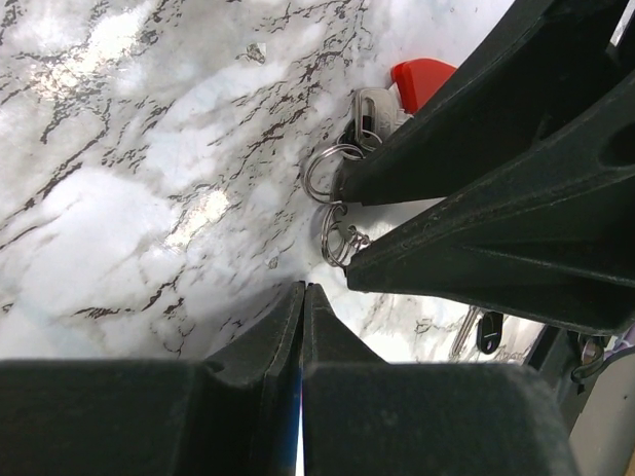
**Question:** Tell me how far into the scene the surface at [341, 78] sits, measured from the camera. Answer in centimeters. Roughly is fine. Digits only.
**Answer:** 15

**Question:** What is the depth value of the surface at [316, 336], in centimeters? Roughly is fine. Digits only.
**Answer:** 9

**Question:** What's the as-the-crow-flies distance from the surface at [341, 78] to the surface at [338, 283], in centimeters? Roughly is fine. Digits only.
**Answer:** 8

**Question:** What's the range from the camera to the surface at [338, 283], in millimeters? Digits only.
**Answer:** 166

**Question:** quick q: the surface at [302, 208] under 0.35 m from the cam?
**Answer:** Yes.

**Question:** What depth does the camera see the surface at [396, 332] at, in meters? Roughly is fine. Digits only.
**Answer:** 0.20

